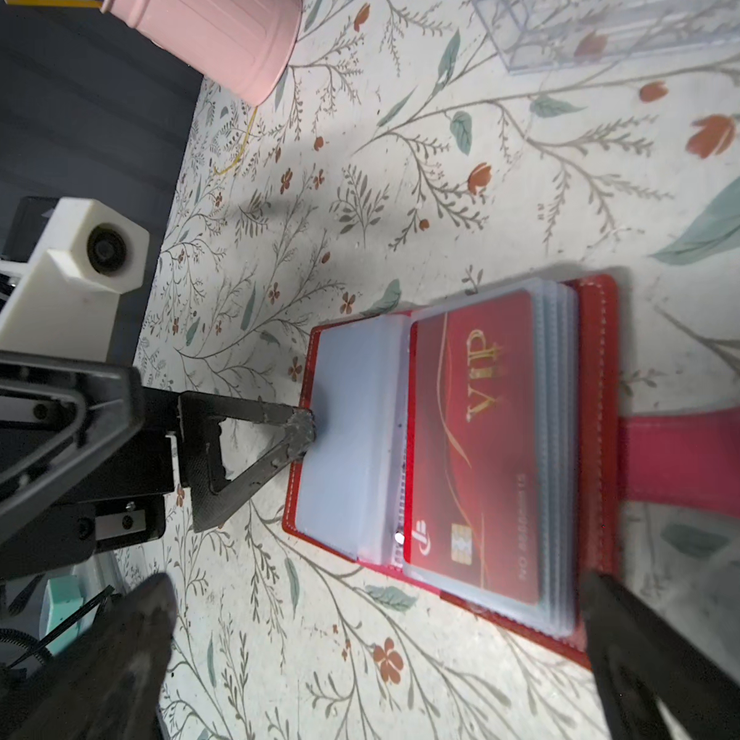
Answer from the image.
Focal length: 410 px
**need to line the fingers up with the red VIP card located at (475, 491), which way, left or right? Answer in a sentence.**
Relative to the end effector, the red VIP card falls on the right.

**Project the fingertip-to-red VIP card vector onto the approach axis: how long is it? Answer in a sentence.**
The red VIP card lies ahead of the gripper tips, along the gripper axis, by 39 mm.

